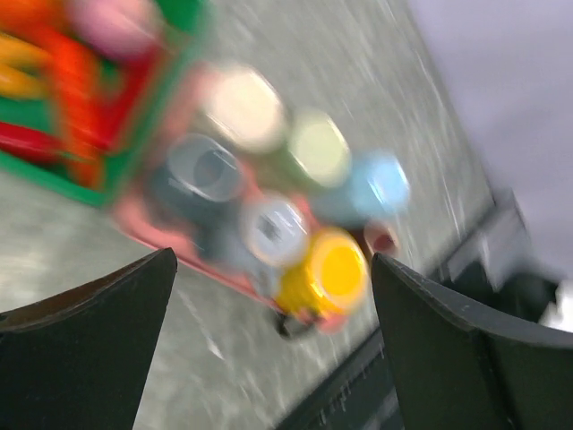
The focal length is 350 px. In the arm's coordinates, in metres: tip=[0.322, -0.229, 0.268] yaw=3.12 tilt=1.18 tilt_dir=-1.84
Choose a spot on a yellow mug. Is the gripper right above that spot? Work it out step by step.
Yellow mug: at (327, 284)
Where the gripper would land: (157, 280)
Offset right in the image ≈ 0.148 m
Offset up in the image ≈ -0.001 m
Image right, in the arm's axes = (cos(yaw), sin(yaw)) = (cos(3.12), sin(3.12)) = (-1.000, 0.022)
Image up, in the arm's axes = (-sin(yaw), cos(yaw)) = (-0.022, -1.000)
Move = offset right * image right + offset up * image up = 0.148 * (-1.000, 0.022) + (-0.001) * (-0.022, -1.000) = (-0.148, 0.004) m
New position = tip + move = (0.322, -0.229) + (-0.148, 0.004) = (0.174, -0.225) m
Distance to move = sqrt((-0.148)^2 + 0.004^2) = 0.148 m
Lined up (within 0.02 m)? 0.148 >= 0.02, so no
